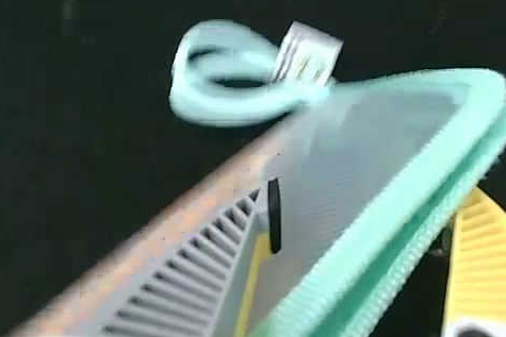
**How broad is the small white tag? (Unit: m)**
Approx. 0.033 metres

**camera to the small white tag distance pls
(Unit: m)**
Approx. 0.280 metres

